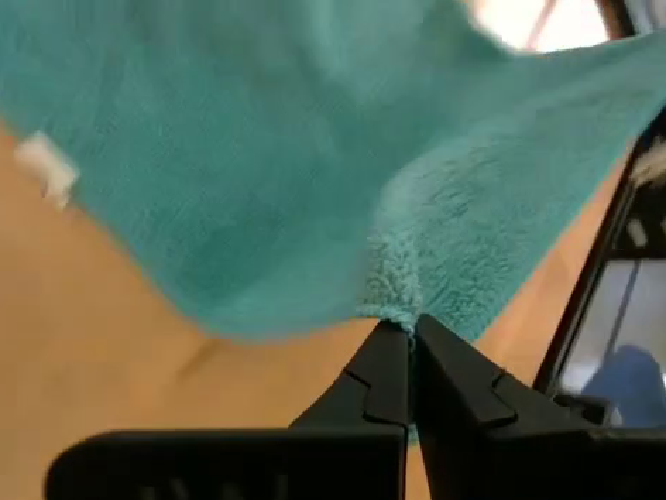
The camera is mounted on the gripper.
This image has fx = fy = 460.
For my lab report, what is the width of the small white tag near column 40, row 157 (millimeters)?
12

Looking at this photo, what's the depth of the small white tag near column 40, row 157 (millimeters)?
167

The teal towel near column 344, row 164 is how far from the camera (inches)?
10

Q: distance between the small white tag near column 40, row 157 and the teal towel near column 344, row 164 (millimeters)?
142

